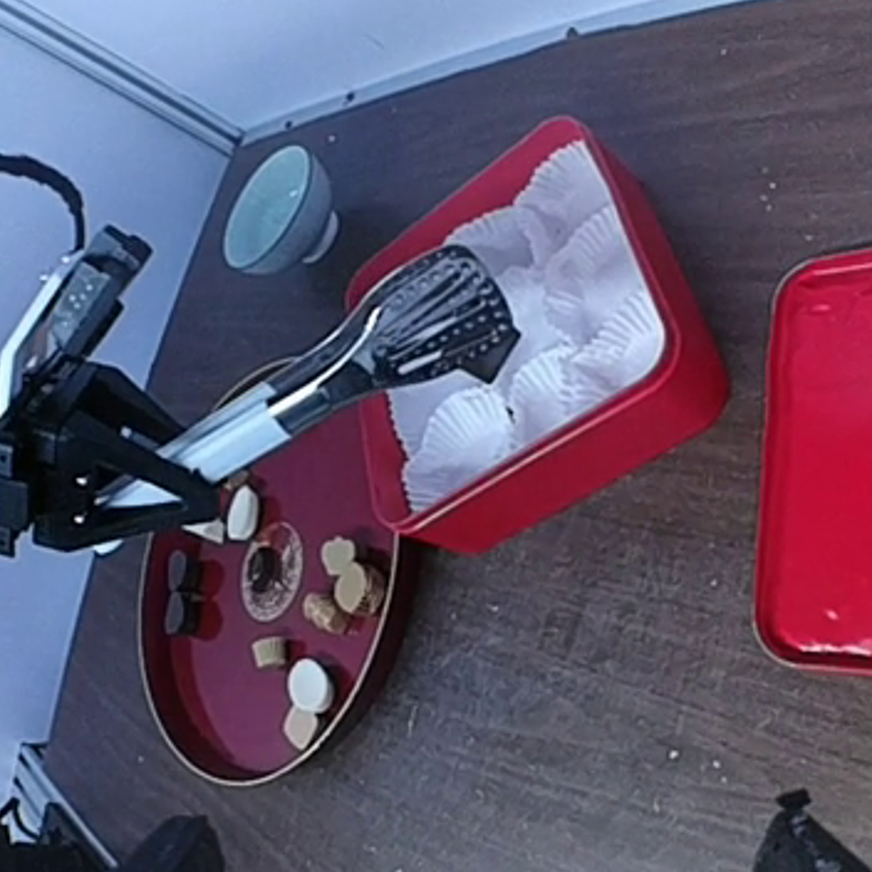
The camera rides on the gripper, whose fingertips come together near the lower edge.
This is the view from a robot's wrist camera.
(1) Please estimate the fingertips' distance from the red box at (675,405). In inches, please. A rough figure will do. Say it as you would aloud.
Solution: Twelve inches
